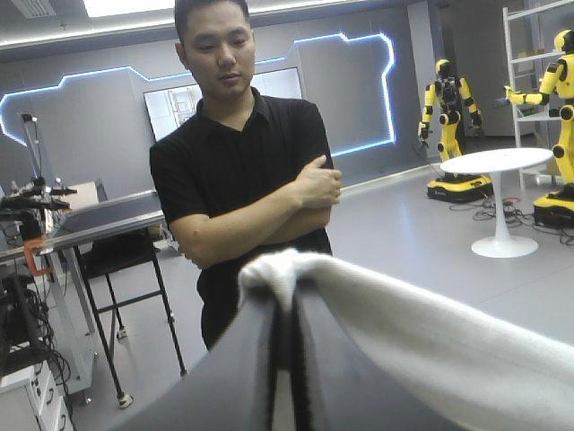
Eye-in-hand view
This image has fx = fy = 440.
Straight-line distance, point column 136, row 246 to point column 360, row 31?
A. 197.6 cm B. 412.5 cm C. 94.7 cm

B. 412.5 cm

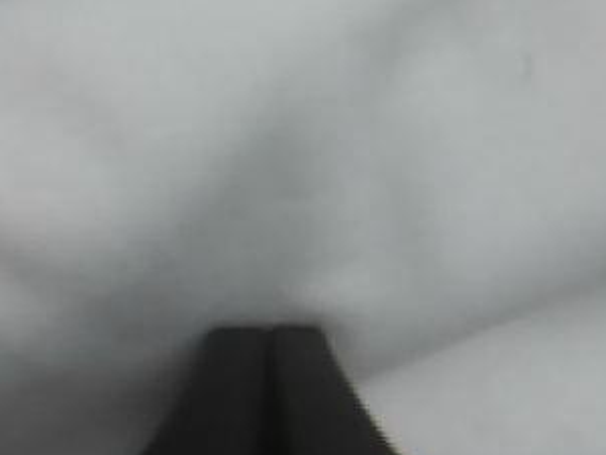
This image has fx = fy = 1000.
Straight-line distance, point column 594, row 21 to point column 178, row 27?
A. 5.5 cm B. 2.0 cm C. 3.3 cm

A. 5.5 cm

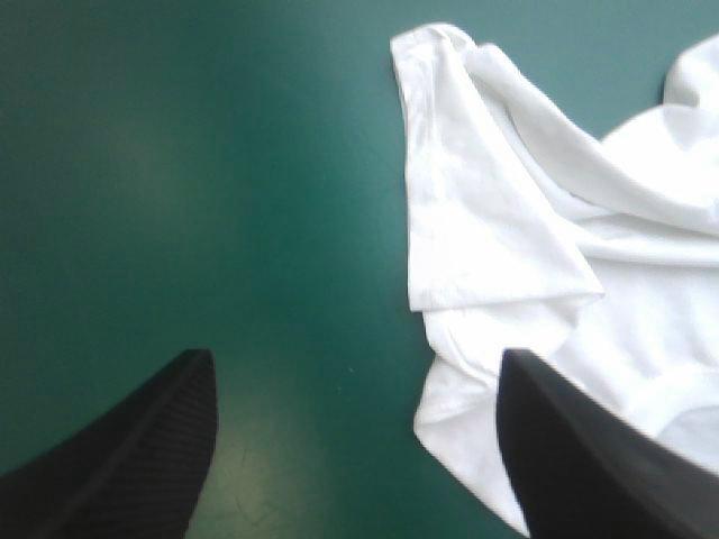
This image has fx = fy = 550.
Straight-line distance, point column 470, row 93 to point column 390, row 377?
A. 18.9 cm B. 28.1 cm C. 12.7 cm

A. 18.9 cm

